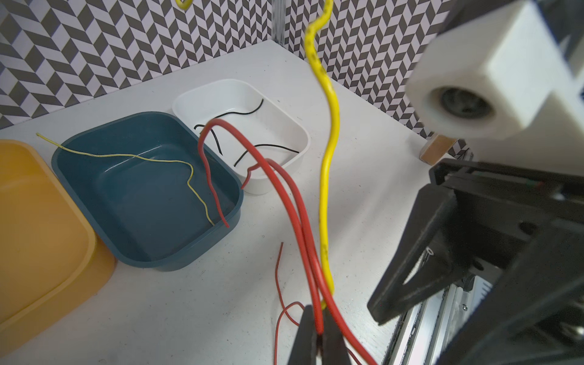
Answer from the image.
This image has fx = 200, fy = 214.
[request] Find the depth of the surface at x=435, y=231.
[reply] around 11.1 centimetres
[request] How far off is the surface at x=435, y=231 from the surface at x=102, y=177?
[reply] around 49.1 centimetres
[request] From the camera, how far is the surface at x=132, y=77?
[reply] around 49.1 centimetres
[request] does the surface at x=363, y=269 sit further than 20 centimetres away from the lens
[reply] yes
